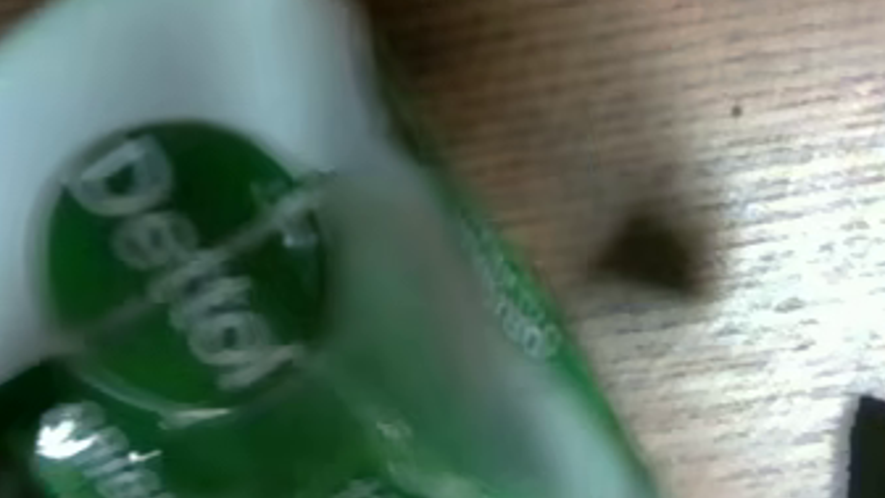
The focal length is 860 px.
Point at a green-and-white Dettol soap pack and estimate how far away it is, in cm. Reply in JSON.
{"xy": [151, 235], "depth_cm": 7.5}
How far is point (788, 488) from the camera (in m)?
0.124
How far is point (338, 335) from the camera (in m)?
0.078
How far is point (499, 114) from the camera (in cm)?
10.4
